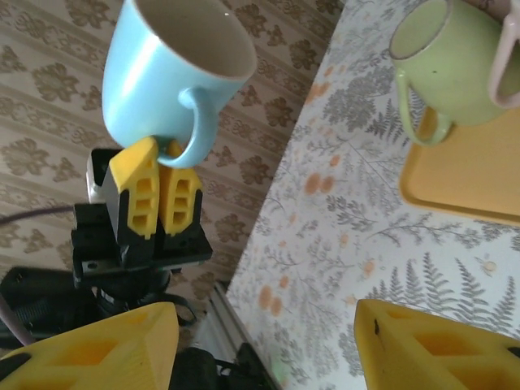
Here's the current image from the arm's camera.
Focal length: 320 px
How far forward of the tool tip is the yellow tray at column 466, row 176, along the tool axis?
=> 0.201 meters or so.
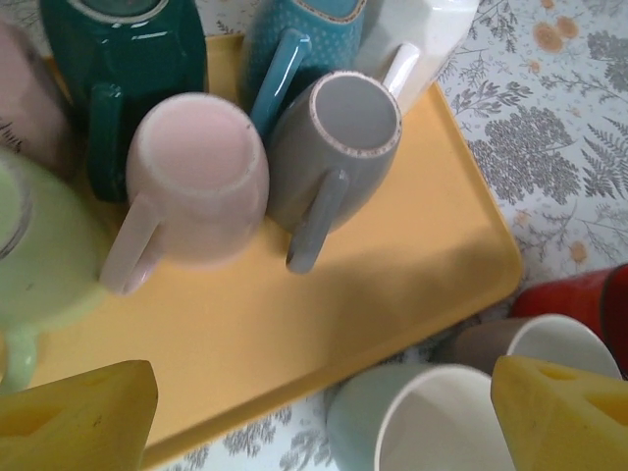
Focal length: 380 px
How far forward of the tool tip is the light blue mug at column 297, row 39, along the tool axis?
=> 0.175 meters or so.
